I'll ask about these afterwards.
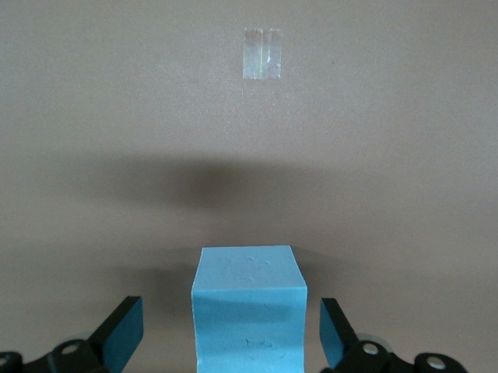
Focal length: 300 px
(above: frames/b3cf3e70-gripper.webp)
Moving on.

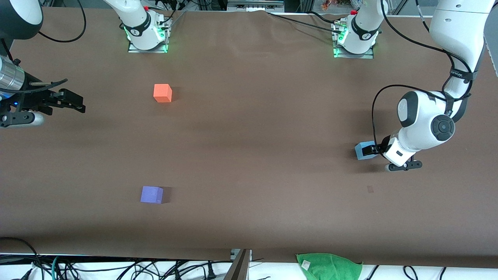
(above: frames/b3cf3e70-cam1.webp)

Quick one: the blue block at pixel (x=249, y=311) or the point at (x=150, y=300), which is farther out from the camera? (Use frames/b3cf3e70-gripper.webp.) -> the point at (x=150, y=300)
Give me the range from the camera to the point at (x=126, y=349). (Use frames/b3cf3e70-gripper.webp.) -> 13 centimeters
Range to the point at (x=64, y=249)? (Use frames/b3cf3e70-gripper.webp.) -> 20 centimeters
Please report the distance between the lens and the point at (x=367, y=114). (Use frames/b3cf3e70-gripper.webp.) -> 19 centimeters
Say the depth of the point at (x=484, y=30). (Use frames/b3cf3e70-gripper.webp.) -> 19 centimeters
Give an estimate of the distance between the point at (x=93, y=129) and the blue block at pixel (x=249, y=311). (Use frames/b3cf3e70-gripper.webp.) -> 14 centimeters
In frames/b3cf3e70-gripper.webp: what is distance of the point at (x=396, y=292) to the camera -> 22 centimeters
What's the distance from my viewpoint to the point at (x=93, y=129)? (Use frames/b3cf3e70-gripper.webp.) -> 18 centimeters
